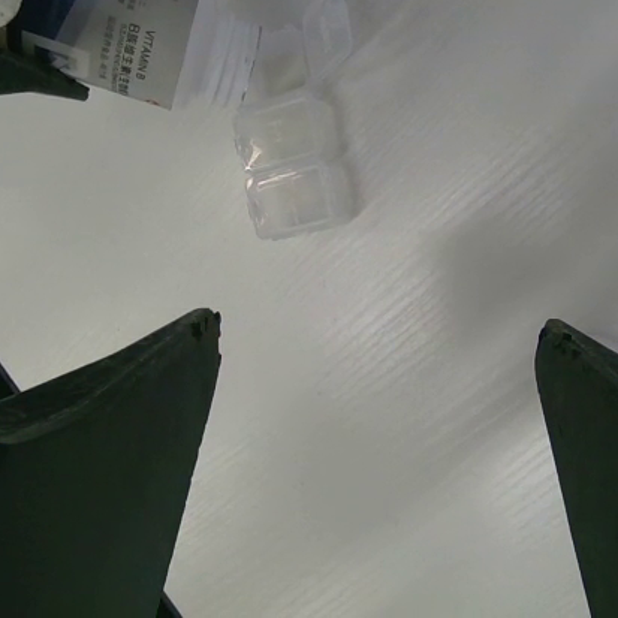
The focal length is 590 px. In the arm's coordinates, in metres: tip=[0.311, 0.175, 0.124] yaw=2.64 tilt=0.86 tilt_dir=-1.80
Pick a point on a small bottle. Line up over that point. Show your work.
Small bottle: at (135, 27)
Spot straight below the gripper: (455, 288)
Offset right in the picture ≈ -0.096 m
Offset up in the picture ≈ 0.094 m
Picture right, in the arm's axes = (cos(yaw), sin(yaw)) = (cos(2.64), sin(2.64)) = (-0.877, 0.481)
Picture up, in the arm's axes = (-sin(yaw), cos(yaw)) = (-0.481, -0.877)
Move = offset right × picture right + offset up × picture up = -0.096 × (-0.877, 0.481) + 0.094 × (-0.481, -0.877) = (0.039, -0.129) m
Goal = tip + move = (0.311, 0.175) + (0.039, -0.129) = (0.350, 0.046) m
Distance to move = √(0.039² + (-0.129)²) = 0.135 m
Lined up before the move (within 0.02 m)? 0.135 ≥ 0.02, so no
